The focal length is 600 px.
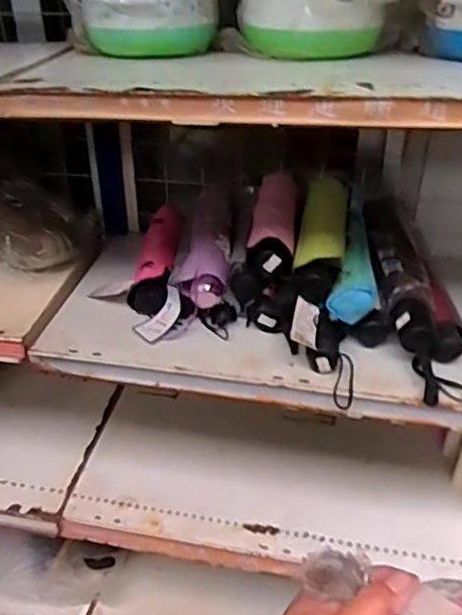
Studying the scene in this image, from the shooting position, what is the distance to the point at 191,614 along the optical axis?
3.465 feet

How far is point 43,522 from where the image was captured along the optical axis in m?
0.855

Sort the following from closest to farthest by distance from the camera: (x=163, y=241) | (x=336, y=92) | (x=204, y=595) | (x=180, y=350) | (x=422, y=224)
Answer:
(x=336, y=92) → (x=180, y=350) → (x=163, y=241) → (x=422, y=224) → (x=204, y=595)

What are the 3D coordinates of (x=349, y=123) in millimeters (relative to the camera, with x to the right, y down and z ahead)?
(105, -163, 534)

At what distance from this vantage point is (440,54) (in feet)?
2.178

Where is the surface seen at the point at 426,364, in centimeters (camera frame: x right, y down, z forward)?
(21.4, 6.3, 66.6)

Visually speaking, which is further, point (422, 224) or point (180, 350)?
point (422, 224)

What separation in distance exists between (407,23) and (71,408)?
820 mm

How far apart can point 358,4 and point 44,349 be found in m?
0.520

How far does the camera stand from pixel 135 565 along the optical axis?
106.8cm

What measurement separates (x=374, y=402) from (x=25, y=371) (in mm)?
662

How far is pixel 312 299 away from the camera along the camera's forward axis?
0.713 m

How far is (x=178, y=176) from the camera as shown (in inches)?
38.80

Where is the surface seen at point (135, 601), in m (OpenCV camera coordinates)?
(-0.167, 0.512, 1.049)

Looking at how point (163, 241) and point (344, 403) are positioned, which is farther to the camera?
point (163, 241)

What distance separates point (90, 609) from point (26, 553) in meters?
0.144

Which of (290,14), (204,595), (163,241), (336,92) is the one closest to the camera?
(336,92)

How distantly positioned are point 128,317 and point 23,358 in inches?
5.40

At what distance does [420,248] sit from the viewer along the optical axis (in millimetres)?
805

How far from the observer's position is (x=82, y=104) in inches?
22.48

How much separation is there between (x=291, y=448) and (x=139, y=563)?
348 mm

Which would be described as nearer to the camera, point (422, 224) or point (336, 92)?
point (336, 92)

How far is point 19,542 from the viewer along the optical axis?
1022mm
